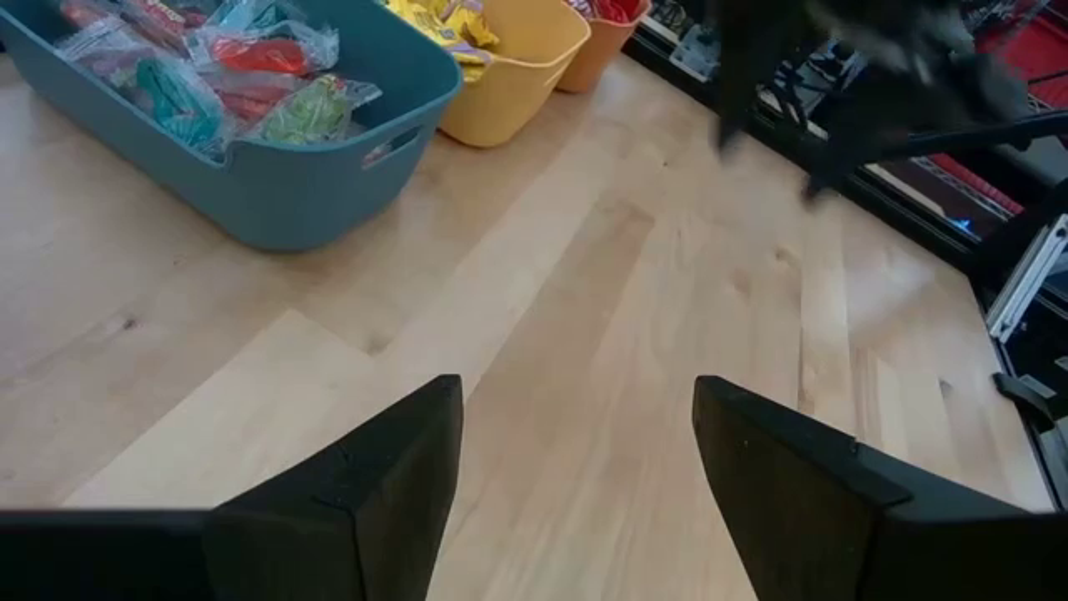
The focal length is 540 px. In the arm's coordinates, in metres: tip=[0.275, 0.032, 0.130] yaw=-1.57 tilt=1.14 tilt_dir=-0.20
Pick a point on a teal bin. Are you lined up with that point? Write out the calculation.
Teal bin: pixel (287, 194)
Going straight down, the gripper lands at: (418, 590)
Gap right in the picture ~ -0.091 m
Gap up in the picture ~ 0.132 m
Picture right, in the arm's axes = (cos(yaw), sin(yaw)) = (cos(-1.57), sin(-1.57)) = (0.001, -1.000)
Picture up, in the arm's axes = (-sin(yaw), cos(yaw)) = (1.000, 0.001)
Move = gap right * picture right + gap up * picture up = -0.091 * (0.001, -1.000) + 0.132 * (1.000, 0.001) = (0.132, 0.091) m
Target = tip + move = (0.275, 0.032) + (0.132, 0.091) = (0.407, 0.123) m
Distance to move = sqrt(0.132**2 + 0.091**2) = 0.160 m
Lined up (within 0.02 m)? 0.160 >= 0.02, so no
